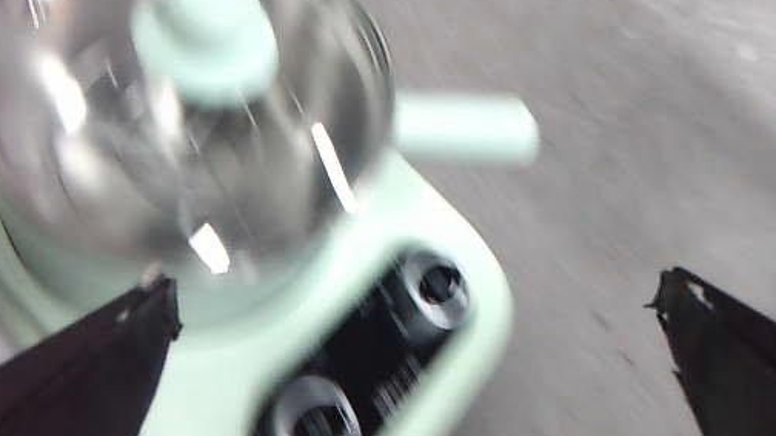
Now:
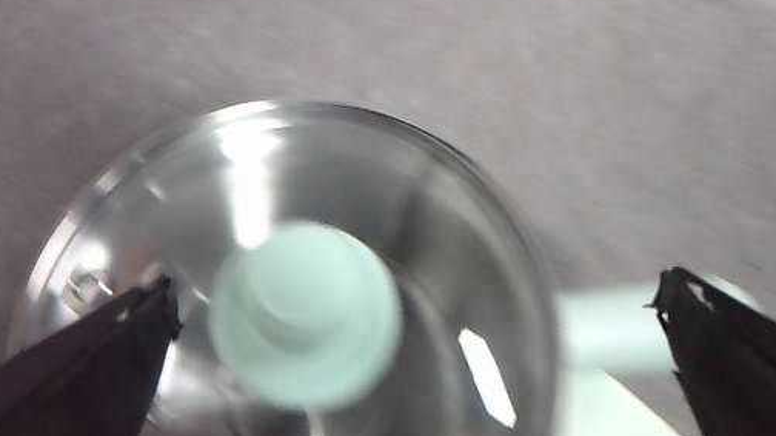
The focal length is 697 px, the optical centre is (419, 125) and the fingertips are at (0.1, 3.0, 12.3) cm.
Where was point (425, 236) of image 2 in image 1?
[301, 49]
